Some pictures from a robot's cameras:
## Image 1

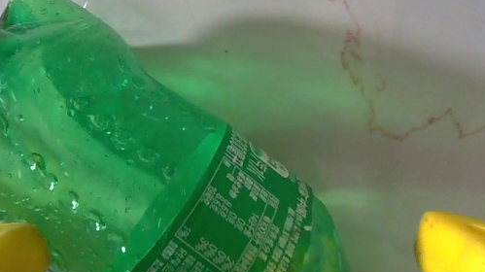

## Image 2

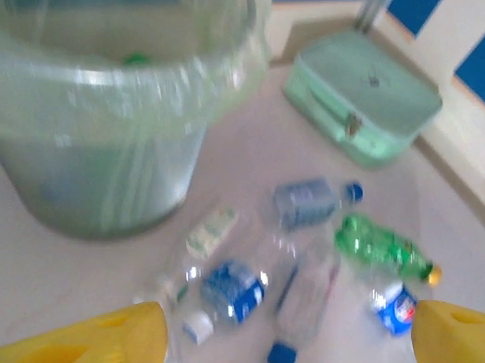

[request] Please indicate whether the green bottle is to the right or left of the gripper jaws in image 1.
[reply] left
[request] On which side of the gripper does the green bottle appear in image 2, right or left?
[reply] right
